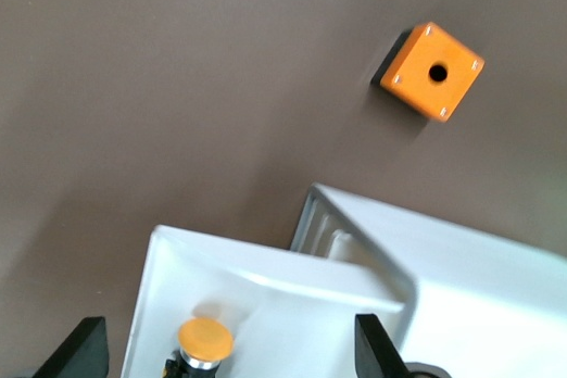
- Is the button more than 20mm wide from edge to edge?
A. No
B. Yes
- B
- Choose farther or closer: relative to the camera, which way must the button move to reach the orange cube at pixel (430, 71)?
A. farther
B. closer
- A
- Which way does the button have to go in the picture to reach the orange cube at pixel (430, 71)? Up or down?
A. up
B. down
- A
